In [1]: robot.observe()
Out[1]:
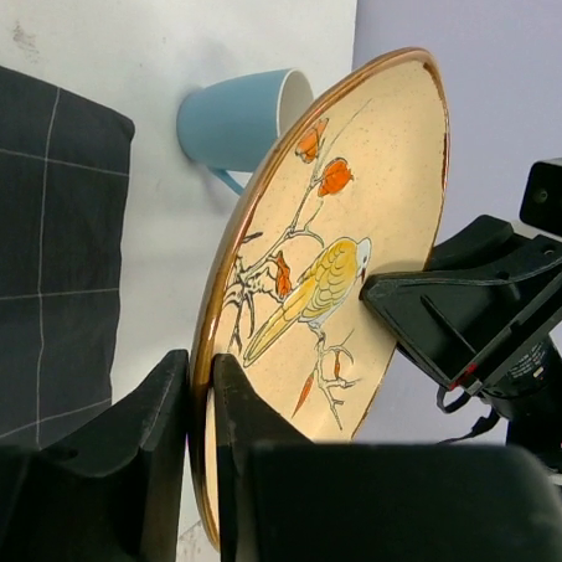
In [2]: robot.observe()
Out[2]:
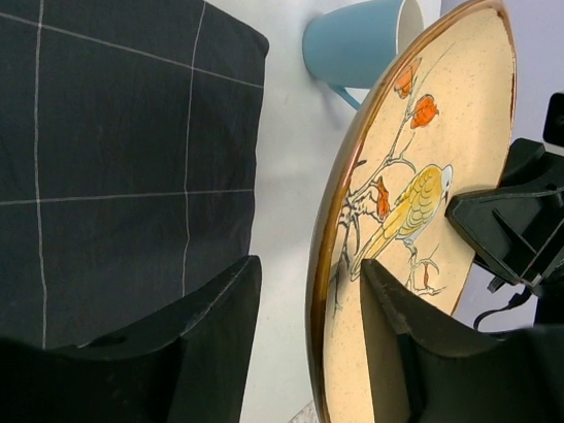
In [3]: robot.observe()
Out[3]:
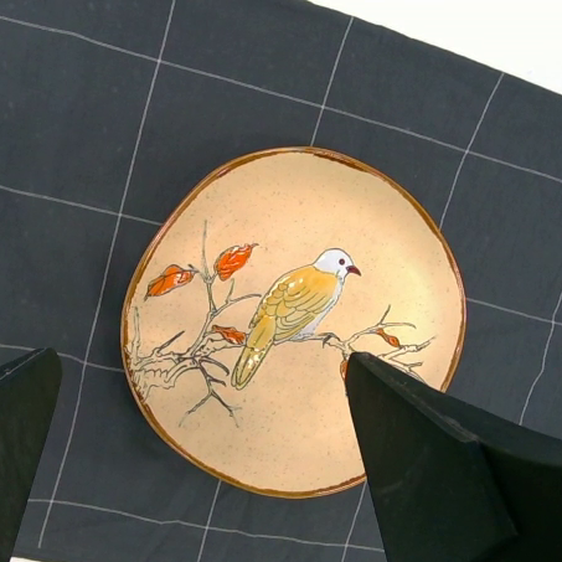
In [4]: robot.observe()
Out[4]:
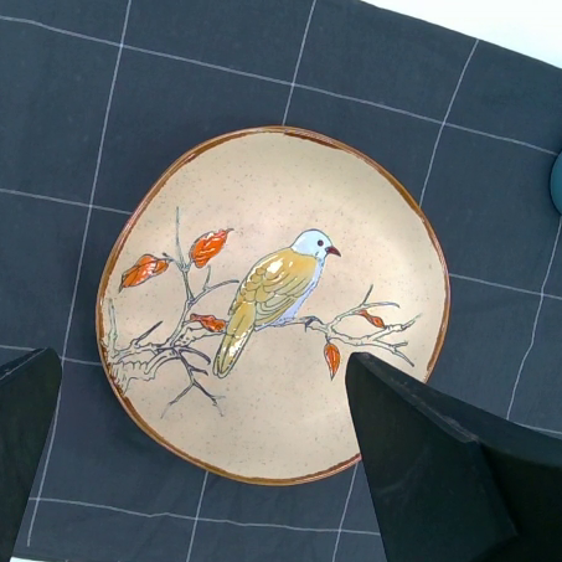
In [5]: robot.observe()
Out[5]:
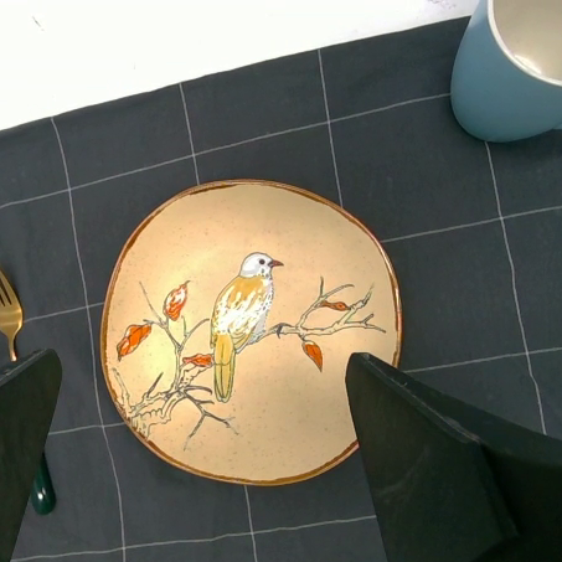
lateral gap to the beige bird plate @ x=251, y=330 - Right 2.6 cm.
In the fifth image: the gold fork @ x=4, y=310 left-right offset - Left 15.9 cm.
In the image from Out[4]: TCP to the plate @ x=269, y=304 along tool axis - 10.0 cm.
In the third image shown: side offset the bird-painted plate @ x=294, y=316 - Right 4.9 cm.
